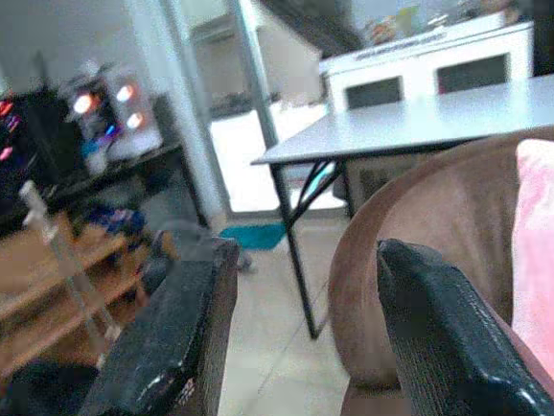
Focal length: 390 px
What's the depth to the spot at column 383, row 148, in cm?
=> 94.7 centimetres
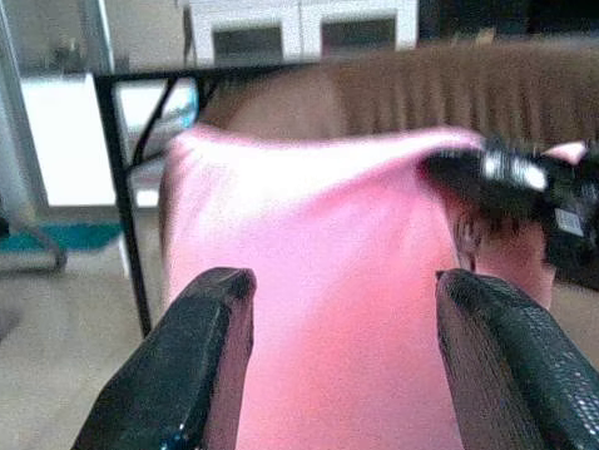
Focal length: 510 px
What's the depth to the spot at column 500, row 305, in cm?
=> 7.5 centimetres
